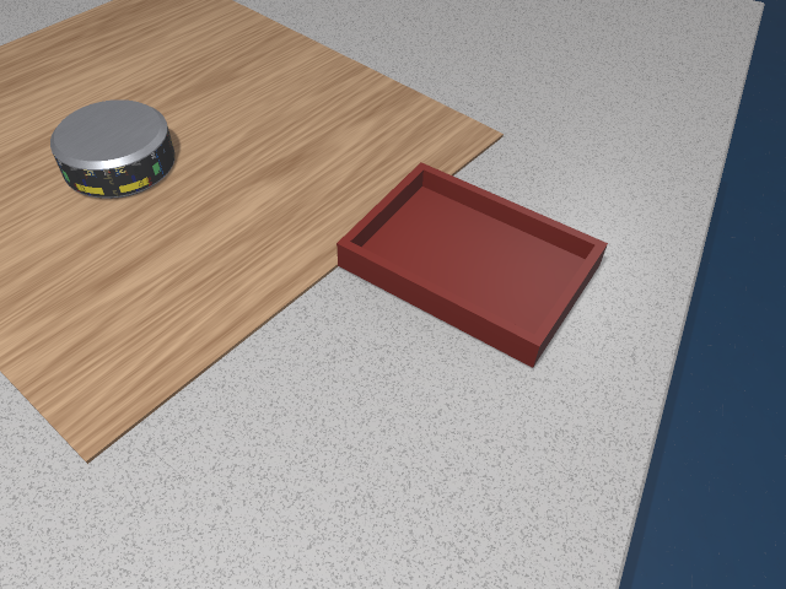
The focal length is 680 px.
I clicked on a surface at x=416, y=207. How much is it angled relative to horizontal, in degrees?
0
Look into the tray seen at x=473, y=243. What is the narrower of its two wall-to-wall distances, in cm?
9
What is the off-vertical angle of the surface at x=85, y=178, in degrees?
0
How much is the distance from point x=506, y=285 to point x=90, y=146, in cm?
32
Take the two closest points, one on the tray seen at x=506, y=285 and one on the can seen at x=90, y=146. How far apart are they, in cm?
16
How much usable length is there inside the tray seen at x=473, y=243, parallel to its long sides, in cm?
14
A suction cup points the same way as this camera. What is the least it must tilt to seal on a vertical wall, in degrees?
49
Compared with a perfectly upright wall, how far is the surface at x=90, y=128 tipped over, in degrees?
90
